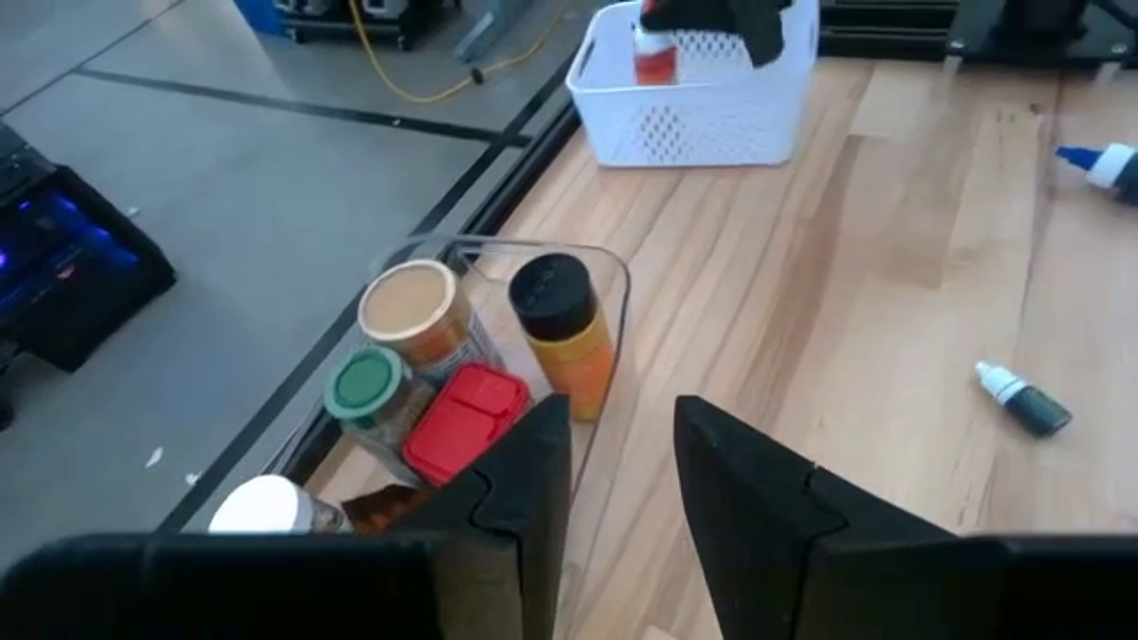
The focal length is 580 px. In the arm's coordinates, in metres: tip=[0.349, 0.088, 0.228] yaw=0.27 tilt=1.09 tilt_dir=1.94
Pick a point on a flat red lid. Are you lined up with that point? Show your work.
Flat red lid: pixel (466, 424)
Where the gripper would land, going straight down: below the picture
Error right in the picture ≈ -0.097 m
Error up in the picture ≈ 0.103 m
Picture right, in the arm's axes = (cos(yaw), sin(yaw)) = (cos(0.27), sin(0.27)) = (0.964, 0.267)
Picture up, in the arm's axes = (-sin(yaw), cos(yaw)) = (-0.267, 0.964)
Move = error right * picture right + error up * picture up = -0.097 * (0.964, 0.267) + 0.103 * (-0.267, 0.964) = (-0.121, 0.073) m
Target = tip + move = (0.349, 0.088) + (-0.121, 0.073) = (0.228, 0.161) m
Length of the move = sqrt((-0.121)^2 + 0.073^2) = 0.141 m
Lined up (within 0.02 m)? 0.141 >= 0.02, so no
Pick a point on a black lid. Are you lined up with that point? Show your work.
Black lid: pixel (560, 329)
Where the gripper would land, going straight down: below the picture
Error right in the picture ≈ -0.043 m
Error up in the picture ≈ 0.140 m
Picture right, in the arm's axes = (cos(yaw), sin(yaw)) = (cos(0.27), sin(0.27)) = (0.964, 0.267)
Picture up, in the arm's axes = (-sin(yaw), cos(yaw)) = (-0.267, 0.964)
Move = error right * picture right + error up * picture up = -0.043 * (0.964, 0.267) + 0.140 * (-0.267, 0.964) = (-0.079, 0.123) m
Target = tip + move = (0.349, 0.088) + (-0.079, 0.123) = (0.270, 0.211) m
Length of the move = sqrt((-0.079)^2 + 0.123^2) = 0.146 m
Lined up (within 0.02 m)? 0.146 >= 0.02, so no
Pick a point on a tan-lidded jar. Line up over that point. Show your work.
Tan-lidded jar: pixel (413, 306)
Where the gripper would land, going straight down: below the picture
Error right in the picture ≈ -0.124 m
Error up in the picture ≈ 0.161 m
Picture right, in the arm's axes = (cos(yaw), sin(yaw)) = (cos(0.27), sin(0.27)) = (0.964, 0.267)
Picture up, in the arm's axes = (-sin(yaw), cos(yaw)) = (-0.267, 0.964)
Move = error right * picture right + error up * picture up = -0.124 * (0.964, 0.267) + 0.161 * (-0.267, 0.964) = (-0.163, 0.122) m
Target = tip + move = (0.349, 0.088) + (-0.163, 0.122) = (0.186, 0.210) m
Length of the move = sqrt((-0.163)^2 + 0.122^2) = 0.204 m
Lined up to begin with (within 0.02 m)? 0.204 >= 0.02, so no
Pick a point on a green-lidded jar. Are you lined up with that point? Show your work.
Green-lidded jar: pixel (367, 384)
Where the gripper would land, going straight down: below the picture
Error right in the picture ≈ -0.143 m
Error up in the picture ≈ 0.116 m
Picture right, in the arm's axes = (cos(yaw), sin(yaw)) = (cos(0.27), sin(0.27)) = (0.964, 0.267)
Picture up, in the arm's axes = (-sin(yaw), cos(yaw)) = (-0.267, 0.964)
Move = error right * picture right + error up * picture up = -0.143 * (0.964, 0.267) + 0.116 * (-0.267, 0.964) = (-0.169, 0.074) m
Target = tip + move = (0.349, 0.088) + (-0.169, 0.074) = (0.180, 0.162) m
Length of the move = sqrt((-0.169)^2 + 0.074^2) = 0.184 m
Lined up (within 0.02 m)? 0.184 >= 0.02, so no
